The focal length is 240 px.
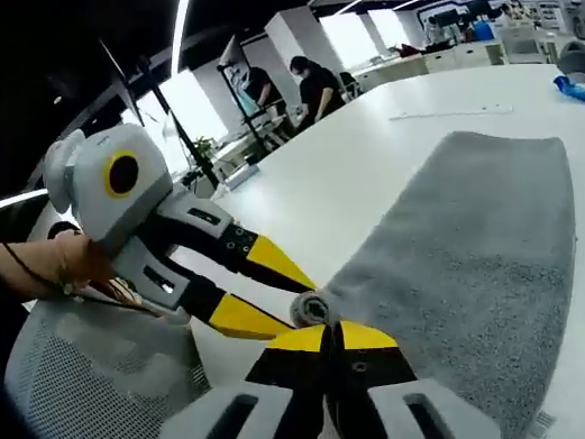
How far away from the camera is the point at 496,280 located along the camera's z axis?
0.12 m

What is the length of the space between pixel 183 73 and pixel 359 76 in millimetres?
3489

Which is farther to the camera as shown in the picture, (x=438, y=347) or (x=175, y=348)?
(x=175, y=348)

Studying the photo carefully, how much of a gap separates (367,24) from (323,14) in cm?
125.5

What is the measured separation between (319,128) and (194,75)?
4621 mm

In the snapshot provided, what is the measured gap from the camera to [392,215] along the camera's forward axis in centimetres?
23.6

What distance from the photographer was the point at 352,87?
9.131ft

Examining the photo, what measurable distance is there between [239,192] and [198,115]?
14.333ft

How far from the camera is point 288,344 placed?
0.09 m

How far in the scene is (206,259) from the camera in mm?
419

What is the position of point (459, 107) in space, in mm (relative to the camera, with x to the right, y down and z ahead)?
(340, -239, 364)

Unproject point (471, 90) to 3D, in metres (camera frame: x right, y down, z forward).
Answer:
(0.442, -0.337, 0.411)

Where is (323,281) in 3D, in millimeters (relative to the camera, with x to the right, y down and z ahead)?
(29, 59, 220)

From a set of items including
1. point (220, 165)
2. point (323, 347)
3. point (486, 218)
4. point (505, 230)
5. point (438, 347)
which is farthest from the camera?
point (220, 165)

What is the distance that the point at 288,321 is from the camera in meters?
0.20

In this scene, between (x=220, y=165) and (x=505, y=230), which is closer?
(x=505, y=230)

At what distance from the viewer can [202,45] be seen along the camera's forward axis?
3.41 metres

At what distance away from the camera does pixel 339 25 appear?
158.45 inches

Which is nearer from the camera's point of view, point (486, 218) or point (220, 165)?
point (486, 218)

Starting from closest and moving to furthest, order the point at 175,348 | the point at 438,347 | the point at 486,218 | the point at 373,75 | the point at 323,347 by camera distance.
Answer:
1. the point at 323,347
2. the point at 438,347
3. the point at 486,218
4. the point at 175,348
5. the point at 373,75

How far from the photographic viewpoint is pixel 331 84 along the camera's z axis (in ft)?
6.55

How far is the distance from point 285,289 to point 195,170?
2.731 ft

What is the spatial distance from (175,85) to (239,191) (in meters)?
4.65
